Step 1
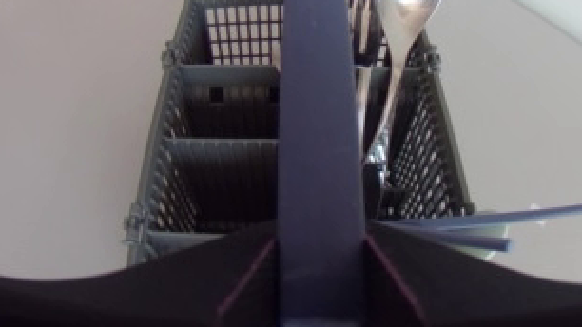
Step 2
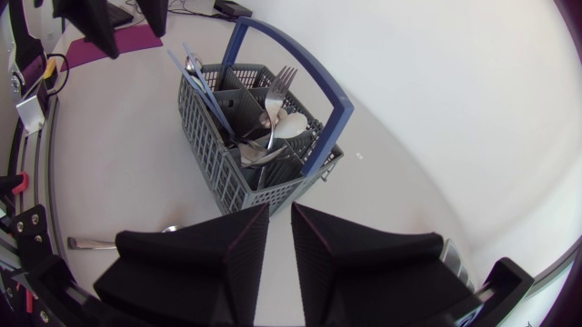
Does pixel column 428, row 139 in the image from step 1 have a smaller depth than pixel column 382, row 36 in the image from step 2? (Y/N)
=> Y
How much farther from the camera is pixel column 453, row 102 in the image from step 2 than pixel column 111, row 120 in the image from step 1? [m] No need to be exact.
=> 0.13
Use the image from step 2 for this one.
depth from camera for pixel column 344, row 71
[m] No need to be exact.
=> 0.73
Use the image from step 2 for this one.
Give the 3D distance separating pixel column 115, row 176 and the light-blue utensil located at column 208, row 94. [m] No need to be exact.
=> 0.19
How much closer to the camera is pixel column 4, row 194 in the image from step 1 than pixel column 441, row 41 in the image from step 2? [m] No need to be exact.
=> 0.13
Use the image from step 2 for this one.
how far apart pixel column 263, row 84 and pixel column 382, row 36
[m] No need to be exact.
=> 0.53
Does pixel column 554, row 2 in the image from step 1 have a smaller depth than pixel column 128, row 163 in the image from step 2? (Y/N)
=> N
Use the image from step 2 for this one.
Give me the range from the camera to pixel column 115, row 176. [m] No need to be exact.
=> 0.23
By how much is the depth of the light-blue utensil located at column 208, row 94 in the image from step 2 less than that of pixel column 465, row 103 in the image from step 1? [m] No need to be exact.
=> 0.13
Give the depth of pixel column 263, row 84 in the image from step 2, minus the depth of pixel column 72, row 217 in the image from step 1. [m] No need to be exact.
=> 0.05
